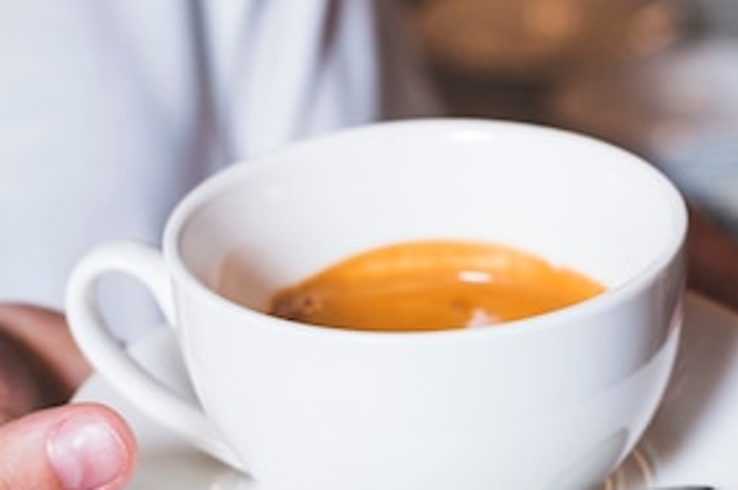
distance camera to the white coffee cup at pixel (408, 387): 56.2 cm.
